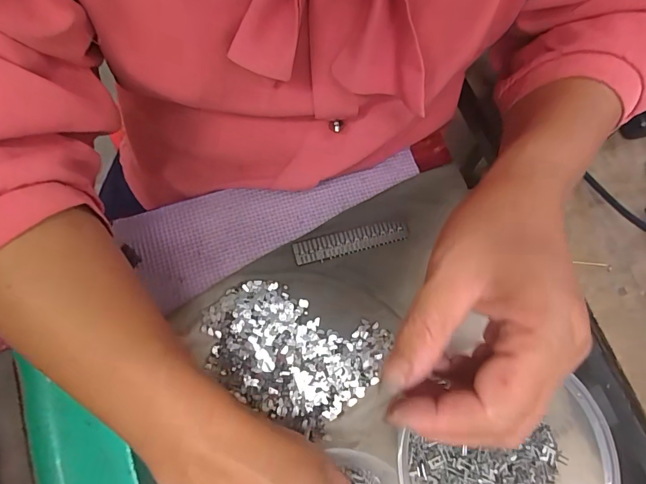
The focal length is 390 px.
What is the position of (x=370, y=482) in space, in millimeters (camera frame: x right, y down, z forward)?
(34, 173, 279)

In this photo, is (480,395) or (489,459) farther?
(489,459)

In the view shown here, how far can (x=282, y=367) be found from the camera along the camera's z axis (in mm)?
304

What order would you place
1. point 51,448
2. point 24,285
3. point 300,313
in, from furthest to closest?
1. point 300,313
2. point 51,448
3. point 24,285

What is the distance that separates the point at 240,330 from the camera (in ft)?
1.015

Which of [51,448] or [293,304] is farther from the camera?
[293,304]

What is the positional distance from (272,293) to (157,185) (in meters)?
0.194

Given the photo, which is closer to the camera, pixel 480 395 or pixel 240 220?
pixel 480 395

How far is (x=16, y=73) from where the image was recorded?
0.193 m

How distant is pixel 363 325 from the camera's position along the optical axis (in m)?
0.320

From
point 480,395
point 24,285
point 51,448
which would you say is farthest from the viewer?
point 51,448

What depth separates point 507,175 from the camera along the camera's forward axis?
170 mm

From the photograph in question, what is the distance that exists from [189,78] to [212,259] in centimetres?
14.6

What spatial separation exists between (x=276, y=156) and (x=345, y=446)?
23.0cm

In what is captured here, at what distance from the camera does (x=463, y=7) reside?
0.198m

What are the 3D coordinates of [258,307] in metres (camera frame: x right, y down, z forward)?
(-0.051, 0.053, 0.317)

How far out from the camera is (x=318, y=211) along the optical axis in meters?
0.347

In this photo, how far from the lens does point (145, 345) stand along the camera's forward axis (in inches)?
7.75

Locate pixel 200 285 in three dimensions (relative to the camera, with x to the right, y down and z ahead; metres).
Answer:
(-0.098, 0.035, 0.324)

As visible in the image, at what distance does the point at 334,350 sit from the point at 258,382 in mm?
62

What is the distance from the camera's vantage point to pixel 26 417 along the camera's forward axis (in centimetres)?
24.3

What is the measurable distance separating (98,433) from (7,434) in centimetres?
4.5
